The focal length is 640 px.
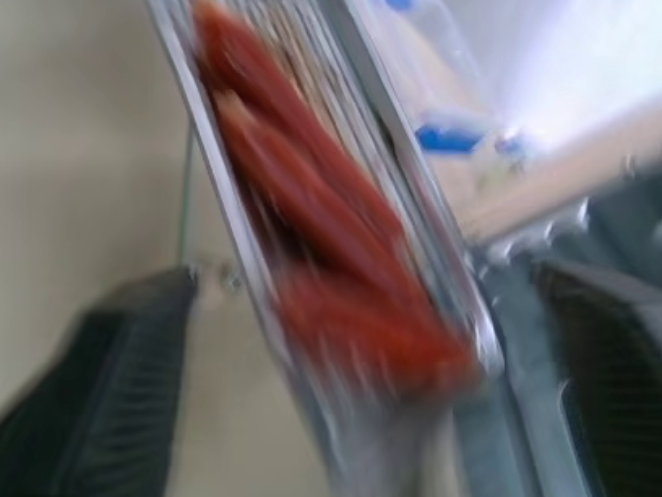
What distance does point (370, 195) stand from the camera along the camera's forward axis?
164 millimetres

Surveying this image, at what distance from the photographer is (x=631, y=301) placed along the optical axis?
0.248 ft

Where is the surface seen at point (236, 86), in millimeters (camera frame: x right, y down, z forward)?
(-22, -37, 147)

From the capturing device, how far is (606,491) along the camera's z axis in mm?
79

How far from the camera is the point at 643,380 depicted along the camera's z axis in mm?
69

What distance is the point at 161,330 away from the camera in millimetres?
84

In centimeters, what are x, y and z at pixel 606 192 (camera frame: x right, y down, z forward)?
(12.6, -2.6, 29.1)

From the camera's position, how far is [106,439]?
2.53 inches

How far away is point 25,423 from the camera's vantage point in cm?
6.5

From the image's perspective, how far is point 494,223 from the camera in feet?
1.033

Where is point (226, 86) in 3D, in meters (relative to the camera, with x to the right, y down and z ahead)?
(-0.024, -0.037, 0.147)

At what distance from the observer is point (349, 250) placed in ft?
0.464
